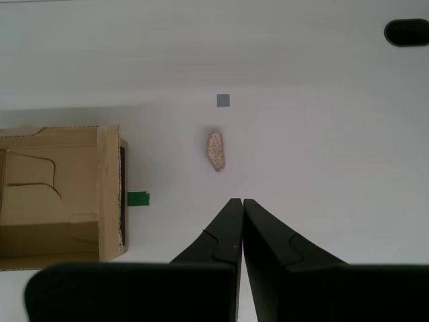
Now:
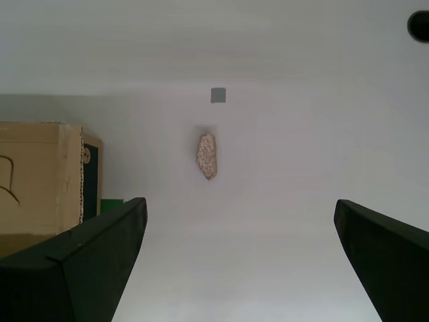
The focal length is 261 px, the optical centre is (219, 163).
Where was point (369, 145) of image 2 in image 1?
[357, 137]
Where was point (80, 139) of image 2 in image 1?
[117, 134]
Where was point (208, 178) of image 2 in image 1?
[217, 170]
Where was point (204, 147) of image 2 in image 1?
[212, 143]
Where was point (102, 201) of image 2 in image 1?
[128, 194]
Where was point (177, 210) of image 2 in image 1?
[192, 199]
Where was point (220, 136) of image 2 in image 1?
[226, 135]
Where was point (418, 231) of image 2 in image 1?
on the gripper
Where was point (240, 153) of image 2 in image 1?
[244, 148]
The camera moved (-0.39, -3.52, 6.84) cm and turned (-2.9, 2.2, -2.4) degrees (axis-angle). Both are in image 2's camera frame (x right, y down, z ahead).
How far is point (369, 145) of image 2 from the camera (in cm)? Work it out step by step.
Match in image 1: (357, 137)
Lens distortion: small
With the camera's turn undone = (357, 137) rotated by (2.9, -2.2, 2.4) degrees = (346, 130)
Parallax in x = 346 - 369 = -23 px
Pixels from centre = 346 - 219 = 127 px
Depth = (focal length × move right - pixels from centre × move ahead) / parallax = (261 × (-0.39) - 127 × 6.84) / (-23) = (-101.79 - 868.68) / (-23) = -970.47 / (-23) = 42.2 cm
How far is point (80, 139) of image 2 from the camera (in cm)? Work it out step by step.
Match in image 1: (117, 134)
Lens distortion: small
With the camera's turn undone = (117, 134) rotated by (2.9, -2.2, 2.4) degrees = (106, 115)
Parallax in x = 106 - 80 = 26 px
Pixels from centre = 106 - 219 = -113 px
Depth = (focal length × move right - pixels from centre × move ahead) / parallax = (261 × (-0.39) - (-113) × 6.84) / 26 = (-101.79 - (-772.92)) / 26 = 671.13 / 26 = 25.8 cm
